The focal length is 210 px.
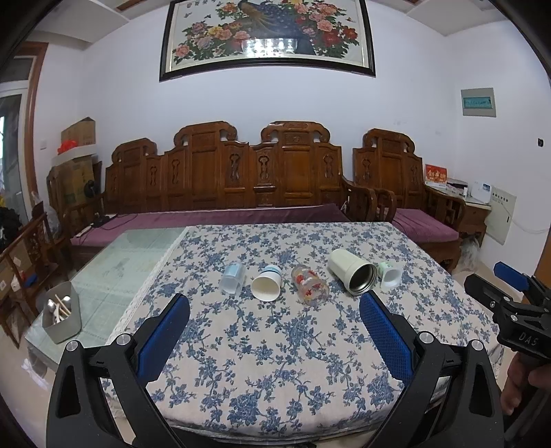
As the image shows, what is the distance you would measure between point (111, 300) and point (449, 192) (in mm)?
2185

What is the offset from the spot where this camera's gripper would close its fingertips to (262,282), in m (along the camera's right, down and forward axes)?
(-0.030, 0.077, 0.358)

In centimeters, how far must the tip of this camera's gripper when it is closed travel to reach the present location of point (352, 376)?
30.8

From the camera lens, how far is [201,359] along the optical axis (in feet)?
1.105

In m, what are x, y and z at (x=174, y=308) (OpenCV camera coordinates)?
(-0.051, 0.038, 0.095)

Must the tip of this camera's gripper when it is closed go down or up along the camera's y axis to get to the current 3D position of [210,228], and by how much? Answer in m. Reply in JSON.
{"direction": "up", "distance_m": 0.060}

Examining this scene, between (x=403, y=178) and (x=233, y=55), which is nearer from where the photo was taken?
(x=233, y=55)

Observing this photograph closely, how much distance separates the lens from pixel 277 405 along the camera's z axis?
25.7 cm

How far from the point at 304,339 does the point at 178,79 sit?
1959mm

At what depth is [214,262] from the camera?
66.2cm

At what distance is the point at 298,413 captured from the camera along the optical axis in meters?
0.243

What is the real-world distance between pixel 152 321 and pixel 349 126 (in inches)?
70.34

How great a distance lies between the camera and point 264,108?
142.8 centimetres

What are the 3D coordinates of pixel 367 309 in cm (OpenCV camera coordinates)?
(5.2, 4.2, 10.5)

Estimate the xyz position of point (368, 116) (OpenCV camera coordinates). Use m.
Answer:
(0.770, -0.970, 1.435)

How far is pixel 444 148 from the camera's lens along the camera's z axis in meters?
1.446

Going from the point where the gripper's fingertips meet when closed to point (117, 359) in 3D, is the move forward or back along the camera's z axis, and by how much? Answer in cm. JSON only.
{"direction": "back", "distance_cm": 8.0}

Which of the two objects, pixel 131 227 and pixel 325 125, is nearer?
pixel 131 227

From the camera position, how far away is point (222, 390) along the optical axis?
0.915 feet

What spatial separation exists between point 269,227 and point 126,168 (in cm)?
153.4

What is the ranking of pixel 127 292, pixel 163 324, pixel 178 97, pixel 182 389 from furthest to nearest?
pixel 178 97 → pixel 127 292 → pixel 182 389 → pixel 163 324

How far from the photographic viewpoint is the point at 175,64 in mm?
1207

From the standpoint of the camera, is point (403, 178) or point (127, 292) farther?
point (403, 178)

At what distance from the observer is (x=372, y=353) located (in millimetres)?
338

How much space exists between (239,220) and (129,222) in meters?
0.884

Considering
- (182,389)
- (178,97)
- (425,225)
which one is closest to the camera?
(182,389)

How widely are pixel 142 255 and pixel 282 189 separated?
111.4 cm
